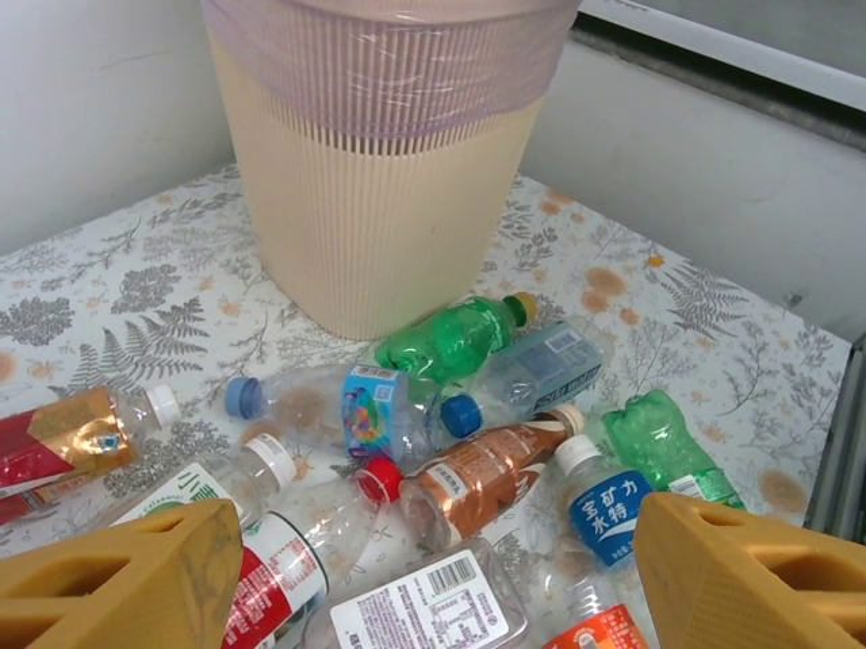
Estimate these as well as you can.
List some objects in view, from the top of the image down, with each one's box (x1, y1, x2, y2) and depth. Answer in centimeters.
- beige trash can: [203, 0, 579, 339]; 33.8 cm
- green plastic bottle: [375, 292, 537, 385]; 44.3 cm
- clear plastic bottle: [441, 316, 614, 438]; 43.2 cm
- clear plastic bottle: [225, 365, 457, 471]; 36.9 cm
- clear plastic bottle: [0, 385, 180, 523]; 33.0 cm
- green plastic bottle: [602, 389, 746, 510]; 39.9 cm
- clear plastic bottle: [401, 404, 585, 550]; 34.6 cm
- clear plastic bottle: [95, 434, 296, 529]; 35.8 cm
- clear plastic bottle: [556, 435, 652, 565]; 35.4 cm
- clear plastic bottle: [222, 457, 402, 649]; 33.1 cm
- clear plastic bottle: [300, 538, 528, 649]; 31.5 cm
- clear plastic bottle: [516, 538, 658, 649]; 32.6 cm

